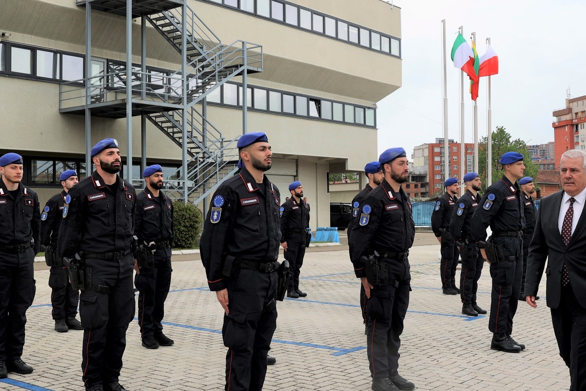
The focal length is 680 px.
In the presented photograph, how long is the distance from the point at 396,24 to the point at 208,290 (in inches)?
1100

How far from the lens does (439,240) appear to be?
41.8 ft

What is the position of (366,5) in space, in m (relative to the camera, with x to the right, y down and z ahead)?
(3.95, -10.21, 36.34)

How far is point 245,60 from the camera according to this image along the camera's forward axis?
26793 mm

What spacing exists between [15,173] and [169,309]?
4797 mm

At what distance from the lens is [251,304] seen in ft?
15.6

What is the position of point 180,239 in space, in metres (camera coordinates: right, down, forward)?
(-3.95, 1.55, 23.88)

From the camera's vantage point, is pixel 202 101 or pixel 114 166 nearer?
pixel 114 166

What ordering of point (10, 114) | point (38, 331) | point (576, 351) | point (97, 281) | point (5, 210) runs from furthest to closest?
1. point (10, 114)
2. point (38, 331)
3. point (5, 210)
4. point (97, 281)
5. point (576, 351)

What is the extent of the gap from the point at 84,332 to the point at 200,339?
262 cm

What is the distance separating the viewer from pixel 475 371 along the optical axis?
21.7 ft

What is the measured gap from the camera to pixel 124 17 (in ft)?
83.1

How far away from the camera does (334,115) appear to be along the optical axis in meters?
35.1

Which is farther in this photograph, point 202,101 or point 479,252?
point 202,101

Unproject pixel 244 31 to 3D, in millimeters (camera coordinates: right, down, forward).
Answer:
(-2111, -7142, 29817)

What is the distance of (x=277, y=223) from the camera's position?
16.9ft

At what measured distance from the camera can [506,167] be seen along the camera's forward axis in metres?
7.68

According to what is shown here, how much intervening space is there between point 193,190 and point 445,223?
13.5 metres

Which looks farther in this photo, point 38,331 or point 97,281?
point 38,331

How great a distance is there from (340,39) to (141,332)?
28.3 meters

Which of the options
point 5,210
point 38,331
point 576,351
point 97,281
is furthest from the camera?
point 38,331

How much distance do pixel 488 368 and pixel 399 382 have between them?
126 centimetres

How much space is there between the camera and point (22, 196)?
715 cm
